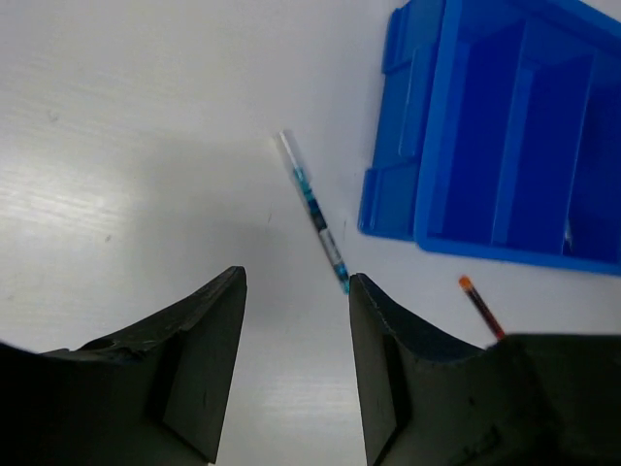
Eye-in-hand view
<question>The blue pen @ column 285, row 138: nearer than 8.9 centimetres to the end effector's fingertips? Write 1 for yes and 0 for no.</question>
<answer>0</answer>
